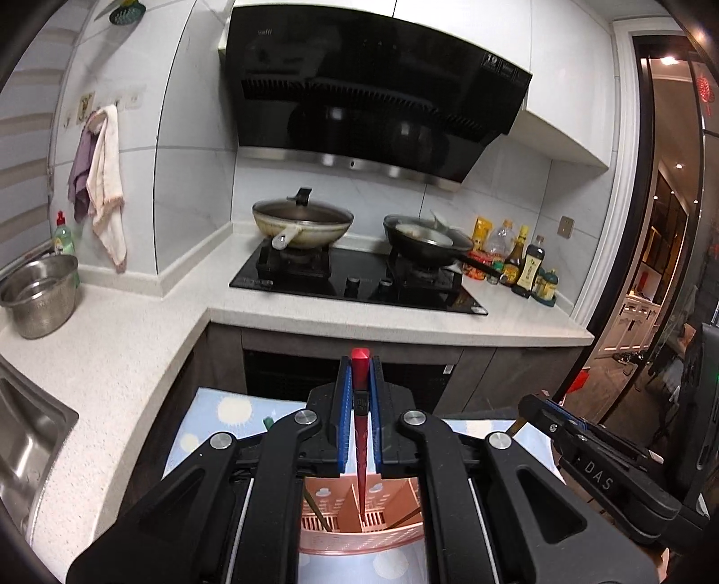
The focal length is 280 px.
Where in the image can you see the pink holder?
[359, 534]

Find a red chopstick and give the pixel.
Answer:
(360, 431)

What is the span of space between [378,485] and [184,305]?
21.64 inches

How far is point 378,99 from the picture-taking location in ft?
2.293

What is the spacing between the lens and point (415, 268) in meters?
0.919

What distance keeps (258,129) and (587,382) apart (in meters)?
2.953

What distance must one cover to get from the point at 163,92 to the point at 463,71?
759 mm

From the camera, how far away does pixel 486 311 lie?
2.629 feet

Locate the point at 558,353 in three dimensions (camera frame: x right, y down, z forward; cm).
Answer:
(73.1, 22.9, 80.8)

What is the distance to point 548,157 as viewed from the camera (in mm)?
1043

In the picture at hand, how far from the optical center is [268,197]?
1.034 metres

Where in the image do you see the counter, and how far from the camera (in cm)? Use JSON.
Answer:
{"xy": [134, 341], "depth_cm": 40.0}

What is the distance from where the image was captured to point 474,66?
0.535 meters

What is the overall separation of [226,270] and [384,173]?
67.2 cm

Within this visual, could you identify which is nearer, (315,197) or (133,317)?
(133,317)

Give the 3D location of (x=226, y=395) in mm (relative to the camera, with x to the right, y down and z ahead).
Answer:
(-235, 184, 422)

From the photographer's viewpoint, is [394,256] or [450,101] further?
[394,256]

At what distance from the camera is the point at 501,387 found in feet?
2.731

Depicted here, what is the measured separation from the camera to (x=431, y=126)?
808 mm

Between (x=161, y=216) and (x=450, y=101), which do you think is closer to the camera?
(x=161, y=216)
